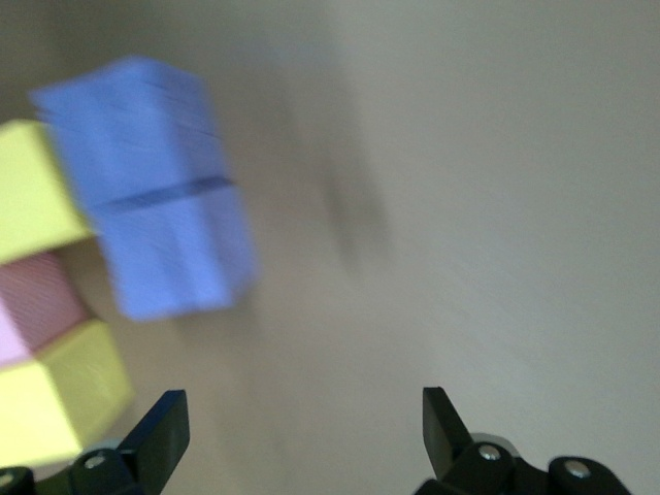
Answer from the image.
If this photo were flipped vertically, would the yellow block at column 39, row 217 appear on the right or left side of the gripper?
=> Left.
Is less or more of the pink block at column 39, row 303 found on the photo's right half than on its left half?
=> Less.
